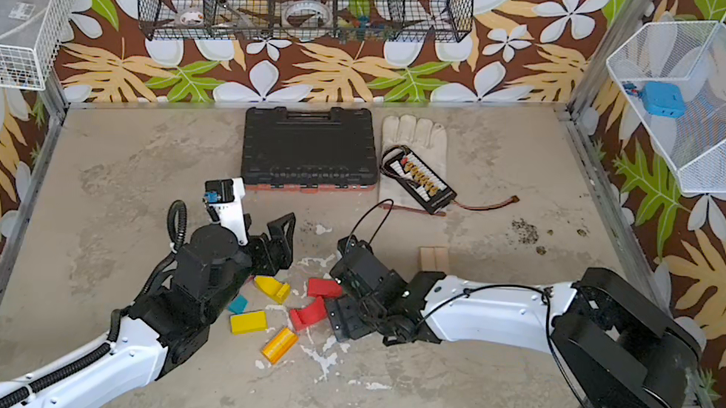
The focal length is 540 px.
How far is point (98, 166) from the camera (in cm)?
112.0
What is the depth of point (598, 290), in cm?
49.5
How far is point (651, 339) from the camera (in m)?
0.48
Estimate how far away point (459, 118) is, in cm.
121.4
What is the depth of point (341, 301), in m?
0.82
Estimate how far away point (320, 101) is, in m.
1.27
